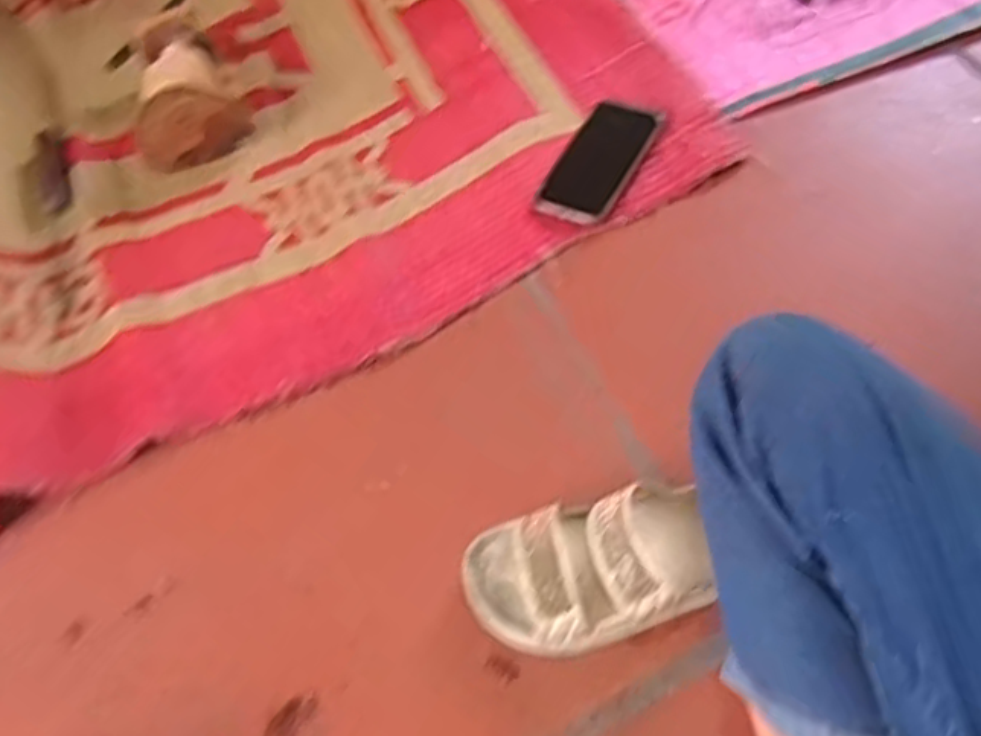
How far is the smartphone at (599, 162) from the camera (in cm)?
90.3
